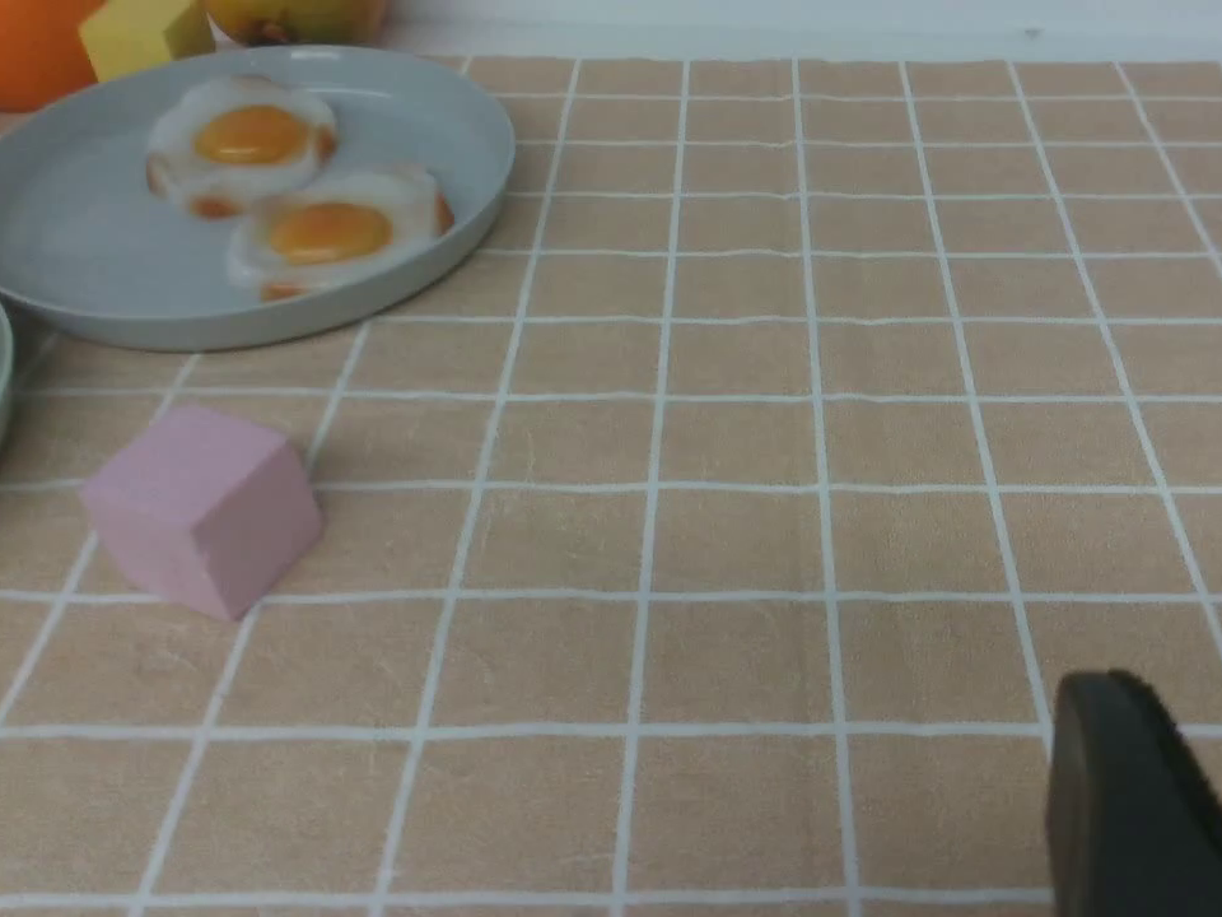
Q1. what is distance of the pink cube to the camera
(A) 0.426 m (B) 0.684 m (C) 0.266 m (D) 1.097 m
A1. (C) 0.266 m

Q2. Jaw opening for the pink cube?
(A) 0.053 m (B) 0.029 m
A2. (A) 0.053 m

